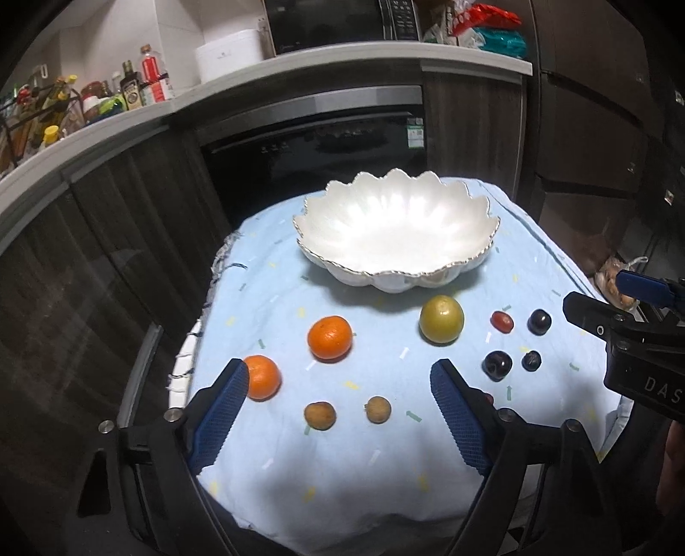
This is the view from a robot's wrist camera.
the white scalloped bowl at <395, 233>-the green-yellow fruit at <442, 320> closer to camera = green-yellow fruit
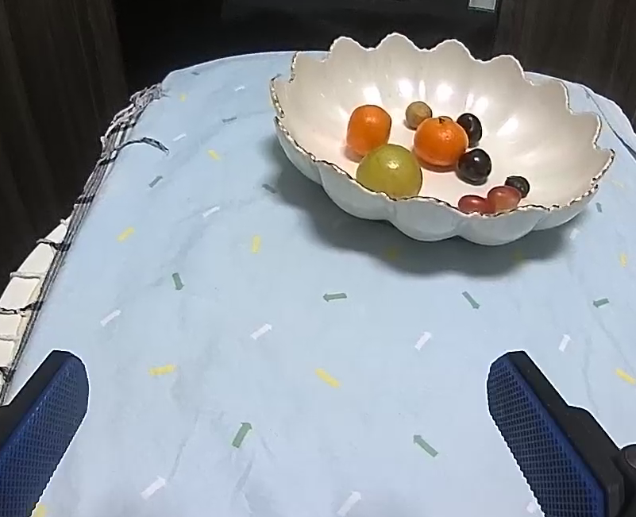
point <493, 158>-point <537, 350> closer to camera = point <537, 350>
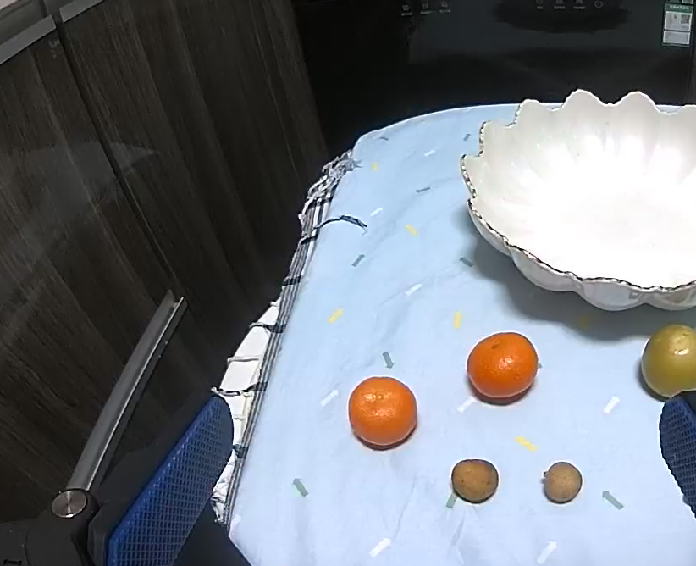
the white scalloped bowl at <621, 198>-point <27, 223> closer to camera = point <27, 223>
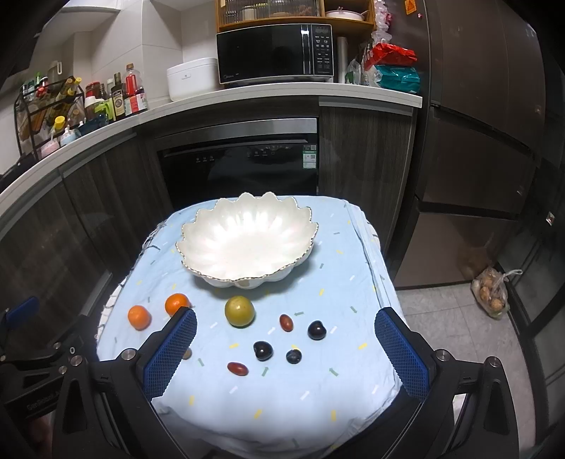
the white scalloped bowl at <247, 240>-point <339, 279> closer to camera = point <339, 279>
